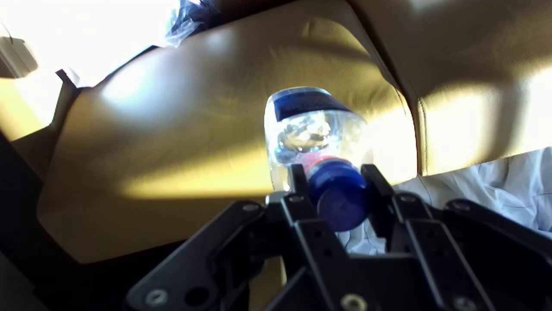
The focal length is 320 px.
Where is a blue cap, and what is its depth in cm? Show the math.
Location: (336, 182)
Endpoints: (335, 159), (341, 231)
Span in pixels = √((341 - 335)² + (231 - 159)²) = 72 px
Real span ≈ 3.5 cm
Distance from the camera = focal length × real span / span in pixels = 320 × 3.5 / 72 = 15.6 cm
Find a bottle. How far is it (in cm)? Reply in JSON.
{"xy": [317, 136], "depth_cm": 18.1}
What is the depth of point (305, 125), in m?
0.18
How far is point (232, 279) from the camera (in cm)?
10.4
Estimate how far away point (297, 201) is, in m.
0.13
